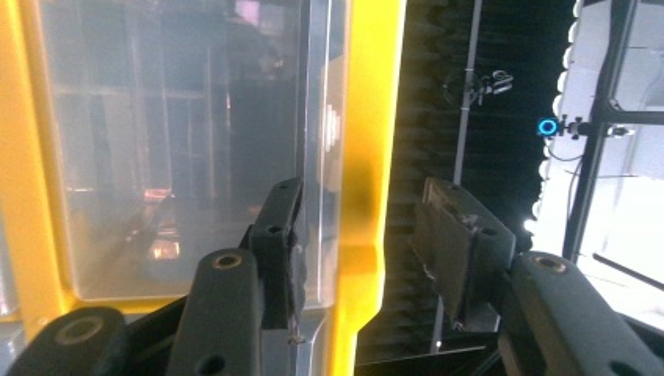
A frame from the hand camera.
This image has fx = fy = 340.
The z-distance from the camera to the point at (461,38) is 1.88 m.
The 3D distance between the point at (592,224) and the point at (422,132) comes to 0.93 m.
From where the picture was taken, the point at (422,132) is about 1.97 m away.
